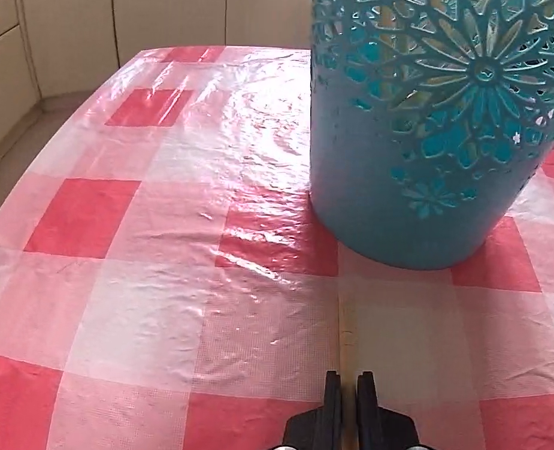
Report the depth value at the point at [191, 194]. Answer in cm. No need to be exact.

19 cm.

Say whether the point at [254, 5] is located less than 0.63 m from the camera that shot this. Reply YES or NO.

NO.

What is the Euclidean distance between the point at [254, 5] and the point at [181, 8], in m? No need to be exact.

0.22 m.

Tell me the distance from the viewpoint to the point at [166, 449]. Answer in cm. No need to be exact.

10 cm.

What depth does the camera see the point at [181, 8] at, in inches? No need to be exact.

38 in.

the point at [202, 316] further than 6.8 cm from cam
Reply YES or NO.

YES.

